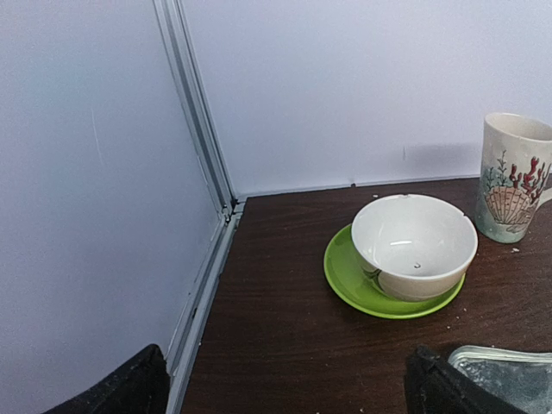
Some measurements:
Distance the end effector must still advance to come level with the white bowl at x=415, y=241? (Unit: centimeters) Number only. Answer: 18.9
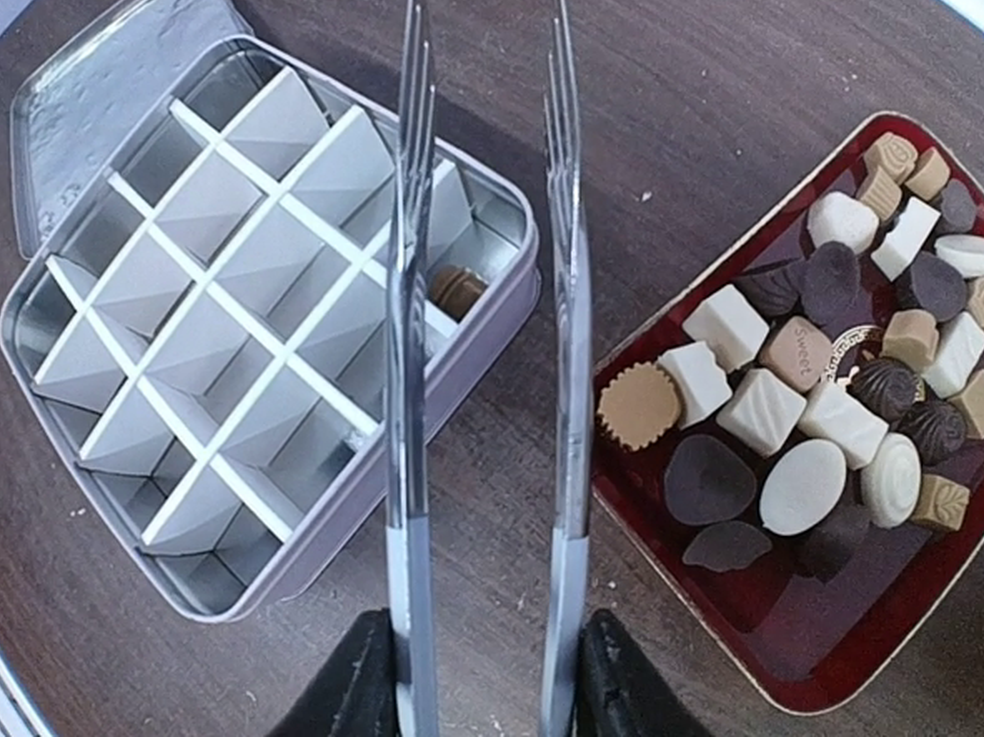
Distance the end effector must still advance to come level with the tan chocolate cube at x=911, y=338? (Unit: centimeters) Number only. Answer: 9.9
